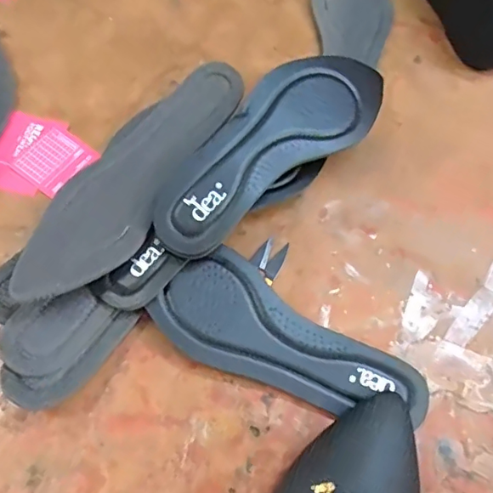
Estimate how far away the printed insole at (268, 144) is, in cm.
40.1
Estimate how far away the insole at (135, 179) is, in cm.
38.5
